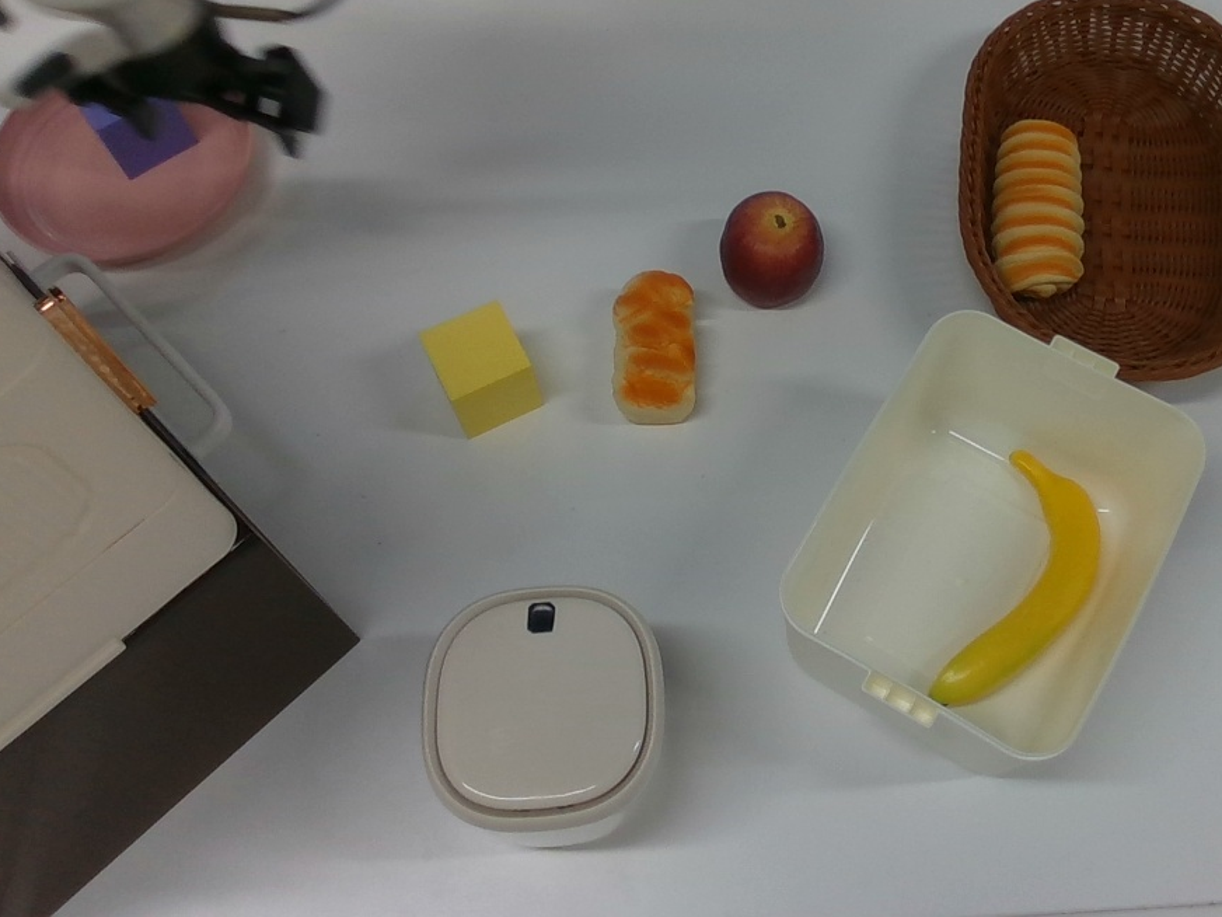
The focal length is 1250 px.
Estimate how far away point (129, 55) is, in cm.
66.1
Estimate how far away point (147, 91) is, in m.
0.692
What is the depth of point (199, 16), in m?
0.681
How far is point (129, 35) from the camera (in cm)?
63.2
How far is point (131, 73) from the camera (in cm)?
67.5
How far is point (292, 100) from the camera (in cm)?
74.2
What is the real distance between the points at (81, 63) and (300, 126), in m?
0.151
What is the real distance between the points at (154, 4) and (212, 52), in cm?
7.6
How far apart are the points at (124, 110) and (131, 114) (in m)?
0.005
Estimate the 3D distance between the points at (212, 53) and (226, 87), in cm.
3.6
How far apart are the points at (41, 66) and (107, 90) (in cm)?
15.7
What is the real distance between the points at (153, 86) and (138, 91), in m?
0.011
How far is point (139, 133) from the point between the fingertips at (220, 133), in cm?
4.8
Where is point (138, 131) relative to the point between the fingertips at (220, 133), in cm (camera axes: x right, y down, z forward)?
-4.5, 0.2, -1.8
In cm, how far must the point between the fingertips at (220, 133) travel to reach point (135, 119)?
5.1
